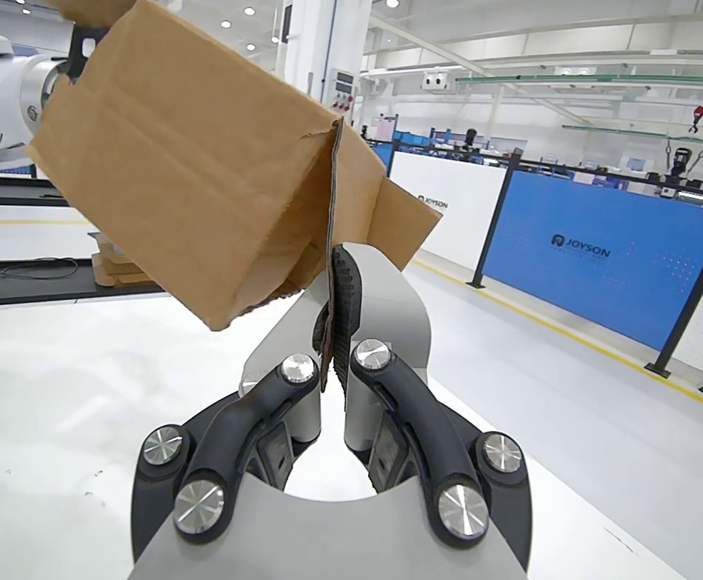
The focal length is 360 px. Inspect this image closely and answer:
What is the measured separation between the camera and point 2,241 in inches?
83.61

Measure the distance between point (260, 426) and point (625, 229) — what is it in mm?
2991

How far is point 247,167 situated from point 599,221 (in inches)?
117.80

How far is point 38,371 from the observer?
415 mm

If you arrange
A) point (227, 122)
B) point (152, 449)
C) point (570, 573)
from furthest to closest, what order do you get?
point (570, 573) → point (227, 122) → point (152, 449)

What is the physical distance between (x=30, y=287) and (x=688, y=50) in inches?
245.05

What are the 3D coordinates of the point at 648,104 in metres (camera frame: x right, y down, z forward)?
(3.755, -2.327, 4.301)

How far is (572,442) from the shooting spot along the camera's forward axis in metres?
1.51

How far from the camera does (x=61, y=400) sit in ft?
1.26

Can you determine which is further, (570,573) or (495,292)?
(495,292)

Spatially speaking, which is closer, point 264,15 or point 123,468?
point 123,468

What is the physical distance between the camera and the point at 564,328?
104.81 inches

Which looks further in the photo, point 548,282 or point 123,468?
point 548,282

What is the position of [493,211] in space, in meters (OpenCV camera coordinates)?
(1.186, -0.651, 3.097)

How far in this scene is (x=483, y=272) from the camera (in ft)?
10.79

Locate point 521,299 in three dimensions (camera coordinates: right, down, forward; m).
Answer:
(1.407, 0.112, 3.076)

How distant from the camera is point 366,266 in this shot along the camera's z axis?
0.357 ft

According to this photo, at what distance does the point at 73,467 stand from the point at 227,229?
1.124 ft

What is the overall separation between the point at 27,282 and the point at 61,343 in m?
1.04

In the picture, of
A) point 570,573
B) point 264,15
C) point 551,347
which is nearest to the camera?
point 570,573

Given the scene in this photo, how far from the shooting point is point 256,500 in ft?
0.21

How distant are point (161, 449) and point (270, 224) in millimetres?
68

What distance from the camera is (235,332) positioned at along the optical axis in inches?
22.33
